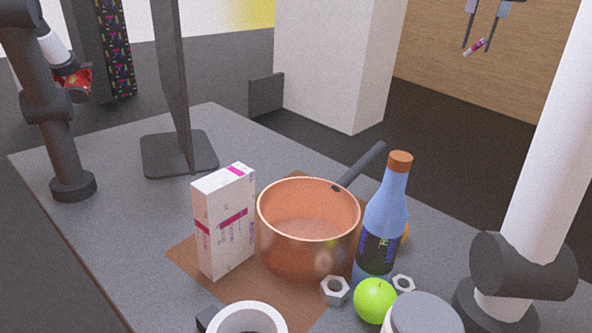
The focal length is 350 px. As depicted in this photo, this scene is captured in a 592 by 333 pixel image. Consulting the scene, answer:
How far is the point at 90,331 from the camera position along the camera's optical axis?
1127mm

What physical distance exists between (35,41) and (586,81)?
2.314ft

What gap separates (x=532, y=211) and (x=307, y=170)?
19.78 inches

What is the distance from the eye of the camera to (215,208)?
47.3cm

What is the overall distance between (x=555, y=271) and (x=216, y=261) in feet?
1.470

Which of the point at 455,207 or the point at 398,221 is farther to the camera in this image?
the point at 455,207

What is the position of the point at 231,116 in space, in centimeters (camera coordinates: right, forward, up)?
(-20.3, 108.7, 15.7)

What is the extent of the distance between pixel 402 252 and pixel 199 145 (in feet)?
1.826

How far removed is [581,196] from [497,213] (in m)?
1.635

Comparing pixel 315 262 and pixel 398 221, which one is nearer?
pixel 398 221

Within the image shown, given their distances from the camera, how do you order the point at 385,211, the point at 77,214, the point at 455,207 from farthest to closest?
the point at 455,207 → the point at 77,214 → the point at 385,211

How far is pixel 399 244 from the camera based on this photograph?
500mm

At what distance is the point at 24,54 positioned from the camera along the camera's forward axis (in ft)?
1.666

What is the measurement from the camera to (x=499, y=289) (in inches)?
16.73

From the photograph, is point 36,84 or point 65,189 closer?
point 36,84

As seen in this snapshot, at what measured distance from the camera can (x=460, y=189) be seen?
2000 mm

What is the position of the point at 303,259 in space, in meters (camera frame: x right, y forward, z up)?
(0.011, 0.516, -0.139)

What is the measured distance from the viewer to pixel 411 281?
545mm

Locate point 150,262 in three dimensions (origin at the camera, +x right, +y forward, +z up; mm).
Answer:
(-237, 564, -157)

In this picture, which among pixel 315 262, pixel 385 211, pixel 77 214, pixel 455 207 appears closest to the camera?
pixel 385 211

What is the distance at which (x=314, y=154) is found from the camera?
91.0cm

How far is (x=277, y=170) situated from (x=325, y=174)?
0.382 feet

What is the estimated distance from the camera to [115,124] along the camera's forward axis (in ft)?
7.951
